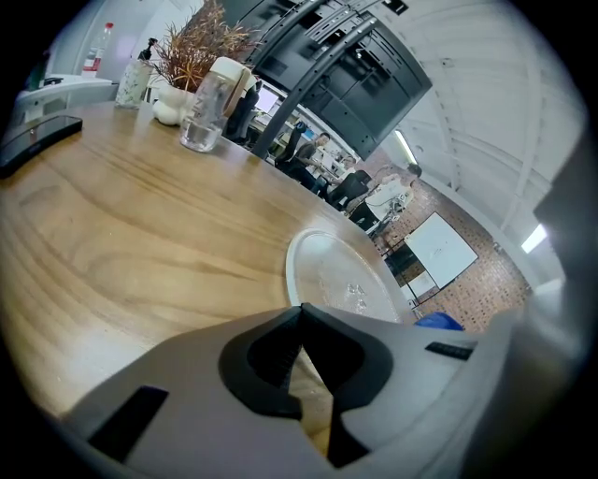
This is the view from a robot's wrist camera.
| how much farther point x=381, y=155 is than point x=287, y=112 | 304.2 cm |
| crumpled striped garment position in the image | Not visible |
| further back: point x=209, y=262 or the plate | The plate |
| point x=383, y=235 z distance from camera | 330.3 cm |
